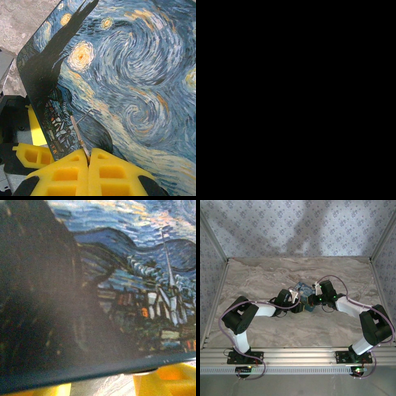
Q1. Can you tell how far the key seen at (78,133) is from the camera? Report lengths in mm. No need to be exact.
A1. 107

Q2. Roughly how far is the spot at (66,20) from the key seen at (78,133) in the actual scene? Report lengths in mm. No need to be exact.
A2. 92

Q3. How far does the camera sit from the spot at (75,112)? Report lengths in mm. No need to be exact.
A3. 111

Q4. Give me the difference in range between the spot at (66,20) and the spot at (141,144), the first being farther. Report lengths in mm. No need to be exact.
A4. 42

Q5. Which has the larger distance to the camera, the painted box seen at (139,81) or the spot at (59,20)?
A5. spot at (59,20)

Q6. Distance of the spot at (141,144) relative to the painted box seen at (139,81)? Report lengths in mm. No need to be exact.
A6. 35

